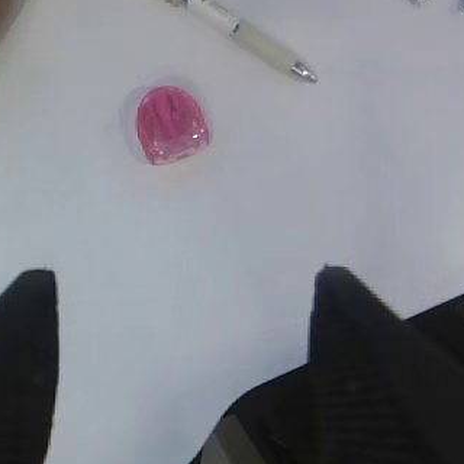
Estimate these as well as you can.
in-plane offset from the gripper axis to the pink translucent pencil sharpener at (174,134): Left 2 millimeters, down 68 millimeters
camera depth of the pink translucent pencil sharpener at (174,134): 387 millimeters
